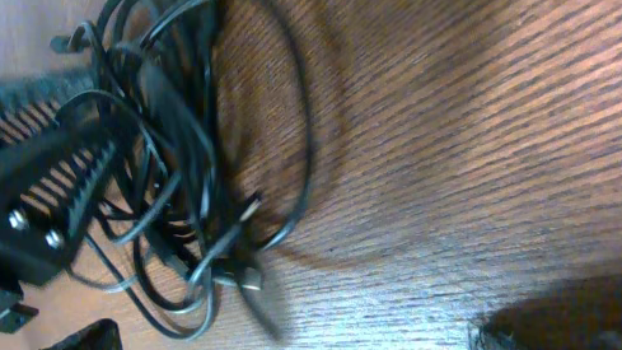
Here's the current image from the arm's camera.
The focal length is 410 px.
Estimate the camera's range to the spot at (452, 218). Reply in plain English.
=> Roughly 9.5 centimetres from the viewpoint.
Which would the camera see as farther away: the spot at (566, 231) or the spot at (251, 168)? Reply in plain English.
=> The farther one is the spot at (251, 168).
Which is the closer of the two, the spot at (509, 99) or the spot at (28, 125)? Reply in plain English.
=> The spot at (509, 99) is nearer.
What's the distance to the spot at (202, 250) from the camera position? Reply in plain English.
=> The depth is 15.8 centimetres.
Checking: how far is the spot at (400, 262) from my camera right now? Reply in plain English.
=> Approximately 10.8 centimetres.
